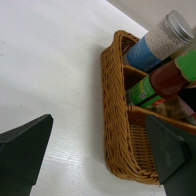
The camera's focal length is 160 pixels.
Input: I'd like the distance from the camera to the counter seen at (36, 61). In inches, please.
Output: approximately 10.6 in
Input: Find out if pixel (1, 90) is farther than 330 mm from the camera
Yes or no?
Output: no
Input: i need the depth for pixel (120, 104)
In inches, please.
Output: approximately 9.4 in
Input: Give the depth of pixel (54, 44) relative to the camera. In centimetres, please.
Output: approximately 30.7 cm
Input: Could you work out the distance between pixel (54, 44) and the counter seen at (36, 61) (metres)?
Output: approximately 0.059 m
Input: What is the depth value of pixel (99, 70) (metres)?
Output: approximately 0.339 m
